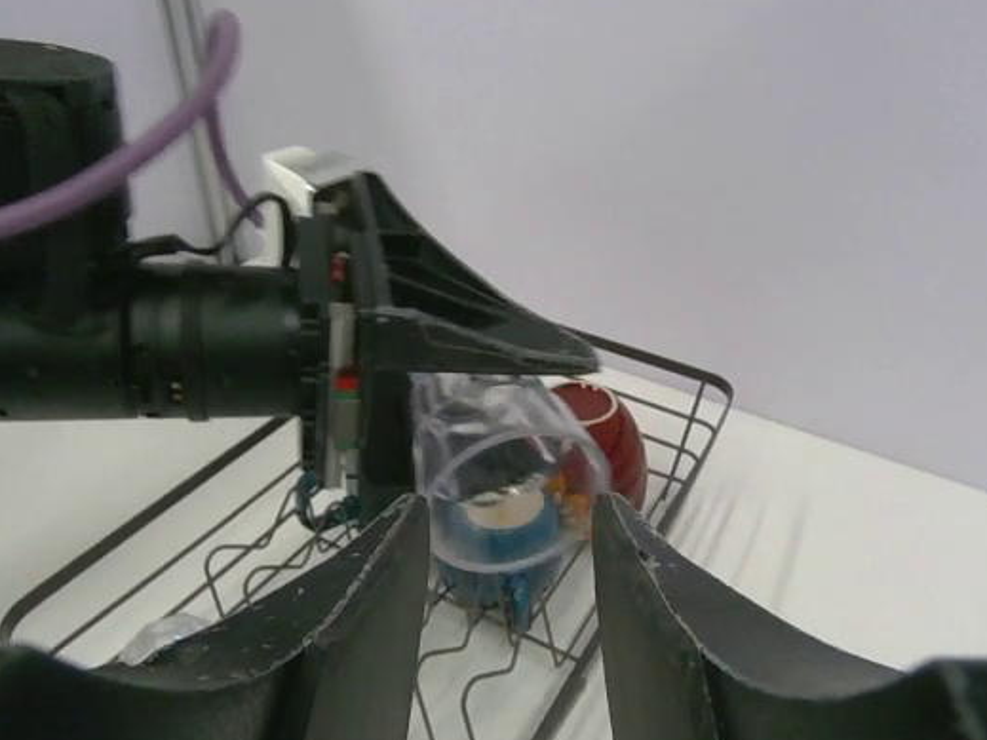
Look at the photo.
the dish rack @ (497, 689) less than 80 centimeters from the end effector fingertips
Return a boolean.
True
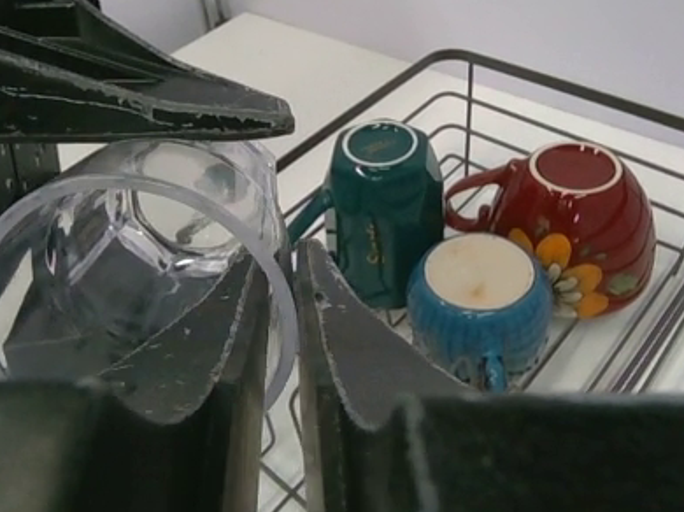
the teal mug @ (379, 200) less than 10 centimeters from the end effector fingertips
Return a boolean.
False
